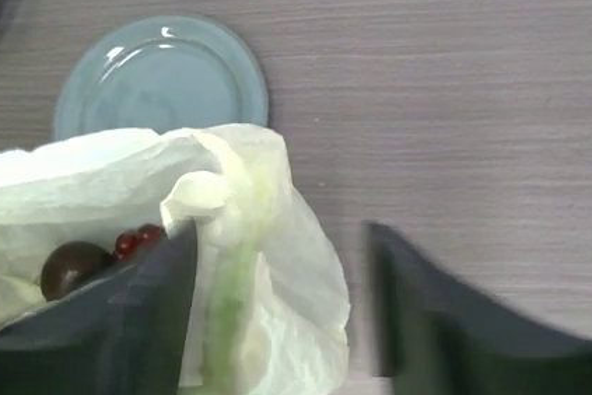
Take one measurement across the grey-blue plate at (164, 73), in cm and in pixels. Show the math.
Real span ≈ 20.0 cm
Edge pixels: (68, 80), (258, 67)
Span in pixels = √((258 - 68)² + (80 - 67)²) = 190 px
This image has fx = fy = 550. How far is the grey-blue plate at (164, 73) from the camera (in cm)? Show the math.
Depth = focal length × real span / span in pixels = 550 × 20.0 / 190 = 57.9 cm
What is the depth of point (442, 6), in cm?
53.7
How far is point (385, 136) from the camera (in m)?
0.513
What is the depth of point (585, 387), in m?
0.047
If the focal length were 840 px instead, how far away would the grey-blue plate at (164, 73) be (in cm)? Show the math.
Depth = focal length × real span / span in pixels = 840 × 20.0 / 190 = 88.4 cm
